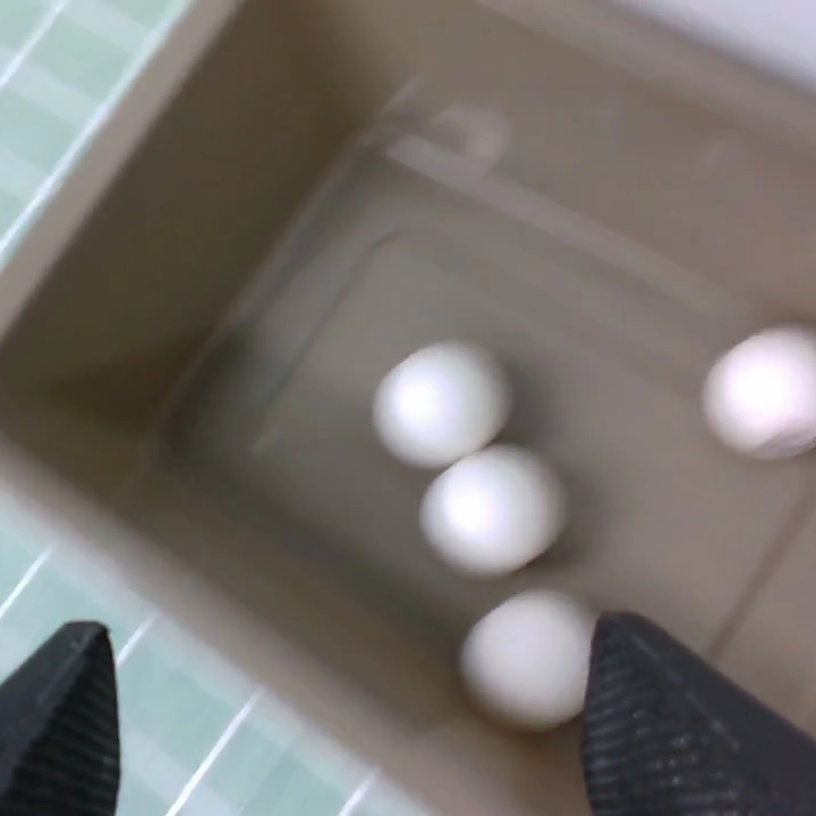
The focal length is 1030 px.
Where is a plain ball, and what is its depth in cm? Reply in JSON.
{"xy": [444, 394], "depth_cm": 33.4}
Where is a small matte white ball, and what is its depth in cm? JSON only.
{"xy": [530, 642], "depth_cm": 31.8}
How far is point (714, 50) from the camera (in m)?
0.281
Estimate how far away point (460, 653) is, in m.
0.349
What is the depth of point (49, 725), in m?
0.094
